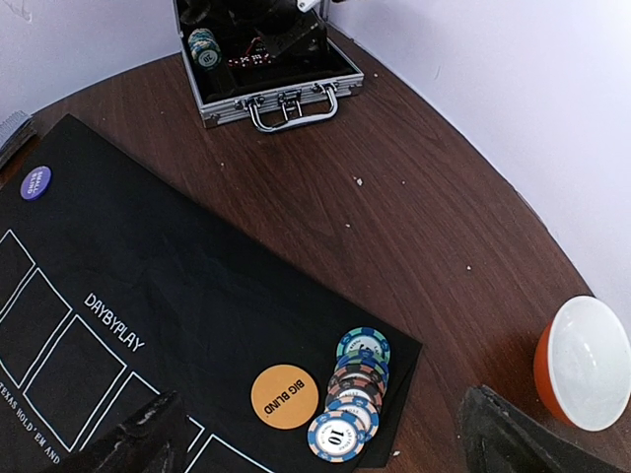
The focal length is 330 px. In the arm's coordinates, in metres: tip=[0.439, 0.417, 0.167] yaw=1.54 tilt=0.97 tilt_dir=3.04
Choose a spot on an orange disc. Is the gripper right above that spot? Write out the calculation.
Orange disc: pixel (283, 389)
Where the gripper would land: (303, 419)
Gap right in the picture ≈ -0.015 m
Gap up in the picture ≈ 0.022 m
Picture right, in the arm's axes = (cos(yaw), sin(yaw)) = (cos(1.54), sin(1.54)) = (0.031, 1.000)
Picture up, in the arm's axes = (-sin(yaw), cos(yaw)) = (-1.000, 0.031)
Move = gap right × picture right + gap up × picture up = -0.015 × (0.031, 1.000) + 0.022 × (-1.000, 0.031) = (-0.022, -0.014) m
New position = tip + move = (0.439, 0.417) + (-0.022, -0.014) = (0.417, 0.403) m
Distance to move = √((-0.022)² + (-0.014)²) = 0.026 m
Lined up (within 0.02 m)? 0.026 ≥ 0.02, so no
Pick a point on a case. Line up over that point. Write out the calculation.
Case: pixel (229, 94)
Where the gripper would land: (303, 419)
Gap right in the picture ≈ -0.089 m
Gap up in the picture ≈ 0.310 m
Picture right, in the arm's axes = (cos(yaw), sin(yaw)) = (cos(1.54), sin(1.54)) = (0.031, 1.000)
Picture up, in the arm's axes = (-sin(yaw), cos(yaw)) = (-1.000, 0.031)
Move = gap right × picture right + gap up × picture up = -0.089 × (0.031, 1.000) + 0.310 × (-1.000, 0.031) = (-0.313, -0.079) m
New position = tip + move = (0.439, 0.417) + (-0.313, -0.079) = (0.126, 0.338) m
Distance to move = √((-0.313)² + (-0.079)²) = 0.323 m
Lined up to begin with (within 0.02 m)? 0.323 ≥ 0.02, so no
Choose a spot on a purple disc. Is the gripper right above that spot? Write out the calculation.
Purple disc: pixel (35, 182)
Where the gripper would land: (303, 419)
Gap right in the picture ≈ -0.319 m
Gap up in the picture ≈ 0.206 m
Picture right, in the arm's axes = (cos(yaw), sin(yaw)) = (cos(1.54), sin(1.54)) = (0.031, 1.000)
Picture up, in the arm's axes = (-sin(yaw), cos(yaw)) = (-1.000, 0.031)
Move = gap right × picture right + gap up × picture up = -0.319 × (0.031, 1.000) + 0.206 × (-1.000, 0.031) = (-0.216, -0.313) m
New position = tip + move = (0.439, 0.417) + (-0.216, -0.313) = (0.223, 0.104) m
Distance to move = √((-0.216)² + (-0.313)²) = 0.380 m
Lined up (within 0.02 m)? 0.380 ≥ 0.02, so no
